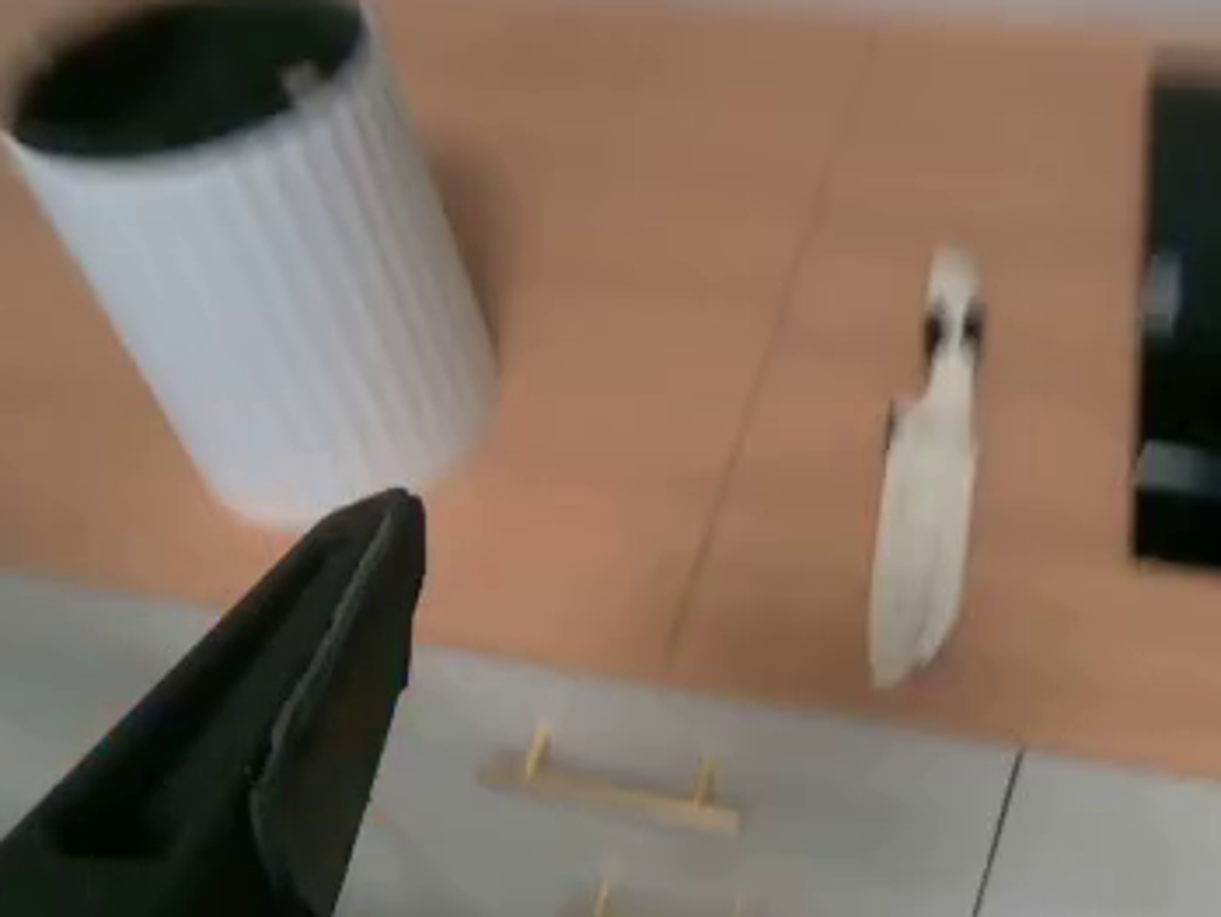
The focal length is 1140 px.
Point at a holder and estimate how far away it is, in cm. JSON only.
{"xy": [259, 252], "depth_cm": 42.3}
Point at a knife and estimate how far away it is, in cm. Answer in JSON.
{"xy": [926, 475], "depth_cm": 53.7}
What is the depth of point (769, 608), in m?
0.515
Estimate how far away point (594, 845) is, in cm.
73.1
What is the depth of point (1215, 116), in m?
0.722
